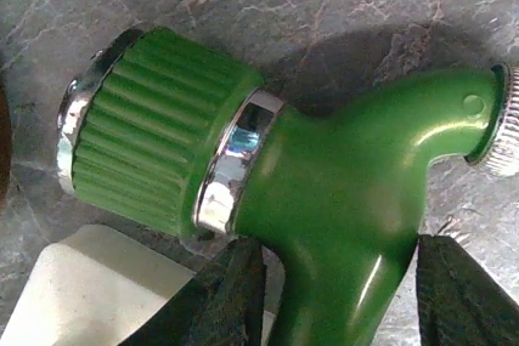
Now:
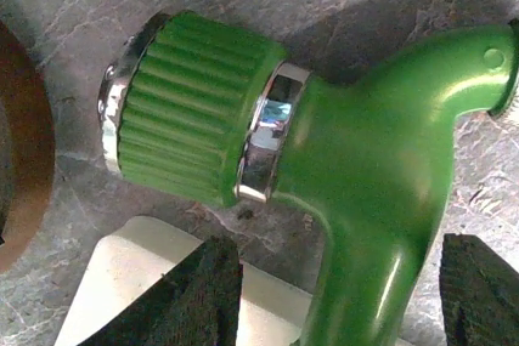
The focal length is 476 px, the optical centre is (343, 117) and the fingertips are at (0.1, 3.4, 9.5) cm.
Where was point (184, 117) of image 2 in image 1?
[145, 141]
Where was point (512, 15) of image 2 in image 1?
[489, 46]
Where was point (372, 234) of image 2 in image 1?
[339, 269]
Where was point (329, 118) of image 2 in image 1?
[299, 152]
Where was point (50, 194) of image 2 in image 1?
[2, 204]
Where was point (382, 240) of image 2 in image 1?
[348, 274]
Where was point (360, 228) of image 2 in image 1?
[326, 261]
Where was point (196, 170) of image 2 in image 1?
[153, 197]
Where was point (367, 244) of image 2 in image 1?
[333, 277]
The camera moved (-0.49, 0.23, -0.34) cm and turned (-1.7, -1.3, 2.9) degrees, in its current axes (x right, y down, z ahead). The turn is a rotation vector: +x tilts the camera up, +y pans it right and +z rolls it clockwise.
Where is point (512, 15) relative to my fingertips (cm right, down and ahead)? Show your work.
Same point in image 1: (489, 46)
Lens distortion: small
With the camera's turn undone = (489, 46) rotated by (1.7, 1.3, -2.9) degrees = (497, 23)
Disparity in x = 497 - 512 = -15 px
Pixels from centre = 497 - 343 = 154 px
Depth = (focal length · move right - pixels from centre · move ahead) / disparity = (476 · (-0.49) - 154 · (-0.34)) / (-15) = (-233.24 - (-52.36)) / (-15) = -180.88 / (-15) = 12.1 cm
Right of the camera = (x - centre x) · depth / focal length = (512 - 343) · 12.1 / 476 = 4.3 cm
Down from the camera = (y - centre y) · depth / focal length = (15 - 117) · 12.1 / 476 = -2.6 cm
Offset = (right, down, depth) - fingertips = (4.3, -2.6, 12.1) - (0.1, 3.4, 9.5) = (4.2, -6.0, 2.6) cm
Would the fingertips close on that exact spot? no
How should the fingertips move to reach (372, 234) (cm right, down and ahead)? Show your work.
Same point in image 1: (339, 269)
Lens distortion: small
With the camera's turn undone = (339, 269) rotated by (1.7, 1.3, -2.9) degrees = (357, 253)
Disparity in y = 253 - 234 = 19 px
Pixels from centre = 253 - 117 = 136 px
Depth = (focal length · move down - pixels from centre · move ahead) / disparity = (476 · 0.23 - 136 · (-0.34)) / 19 = (109.48 - (-46.24)) / 19 = 155.72 / 19 = 8.2 cm
Right of the camera = (x - centre x) · depth / focal length = (372 - 343) · 8.2 / 476 = 0.5 cm
Down from the camera = (y - centre y) · depth / focal length = (234 - 117) · 8.2 / 476 = 2.0 cm
Offset = (right, down, depth) - fingertips = (0.5, 2.0, 8.2) - (0.1, 3.4, 9.5) = (0.4, -1.4, -1.3) cm
Would the fingertips close on that exact spot? maybe
